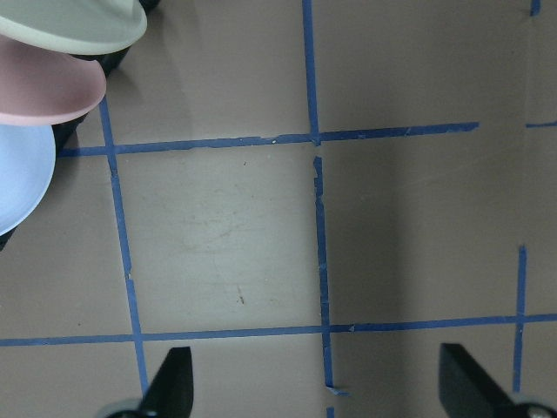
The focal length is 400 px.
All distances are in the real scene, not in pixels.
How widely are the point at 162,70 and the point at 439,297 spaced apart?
1.387ft

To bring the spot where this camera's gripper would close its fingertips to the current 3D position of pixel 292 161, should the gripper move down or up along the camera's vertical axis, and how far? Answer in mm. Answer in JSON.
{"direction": "up", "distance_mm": 115}

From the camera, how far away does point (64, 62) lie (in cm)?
40.2

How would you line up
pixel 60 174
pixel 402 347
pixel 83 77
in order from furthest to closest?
pixel 402 347 → pixel 60 174 → pixel 83 77

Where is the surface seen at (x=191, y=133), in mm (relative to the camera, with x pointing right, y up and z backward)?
(-102, 89, -465)

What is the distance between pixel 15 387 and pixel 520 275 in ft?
2.185

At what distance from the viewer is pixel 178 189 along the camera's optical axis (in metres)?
0.479

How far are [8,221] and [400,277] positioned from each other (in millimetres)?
449

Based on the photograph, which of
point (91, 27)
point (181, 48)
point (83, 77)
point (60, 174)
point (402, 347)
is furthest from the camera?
point (402, 347)

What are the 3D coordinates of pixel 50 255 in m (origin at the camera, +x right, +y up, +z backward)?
(-0.284, -0.056, -0.499)

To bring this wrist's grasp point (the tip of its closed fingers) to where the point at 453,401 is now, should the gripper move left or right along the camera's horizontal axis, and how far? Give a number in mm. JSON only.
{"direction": "right", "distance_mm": 45}

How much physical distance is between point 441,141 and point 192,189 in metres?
0.293

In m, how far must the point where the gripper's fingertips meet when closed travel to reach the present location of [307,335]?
0.366

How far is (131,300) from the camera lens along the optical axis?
0.508 m

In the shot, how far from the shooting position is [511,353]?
1.673 feet

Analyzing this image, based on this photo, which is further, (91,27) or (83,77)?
(83,77)

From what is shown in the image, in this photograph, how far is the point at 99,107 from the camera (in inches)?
18.19

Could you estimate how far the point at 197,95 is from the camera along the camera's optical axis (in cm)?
45.7

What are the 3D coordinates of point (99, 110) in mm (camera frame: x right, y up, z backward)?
(-208, 115, -463)

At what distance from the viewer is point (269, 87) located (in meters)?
0.453

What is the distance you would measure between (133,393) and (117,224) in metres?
0.230

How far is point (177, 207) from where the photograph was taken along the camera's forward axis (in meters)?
0.483

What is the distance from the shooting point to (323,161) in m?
0.468

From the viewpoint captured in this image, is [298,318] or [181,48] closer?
[181,48]

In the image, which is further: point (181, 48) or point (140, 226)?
point (140, 226)

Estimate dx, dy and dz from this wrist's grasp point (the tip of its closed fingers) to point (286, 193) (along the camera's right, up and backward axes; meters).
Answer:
(-0.005, 0.077, -0.317)

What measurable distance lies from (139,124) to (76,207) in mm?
130
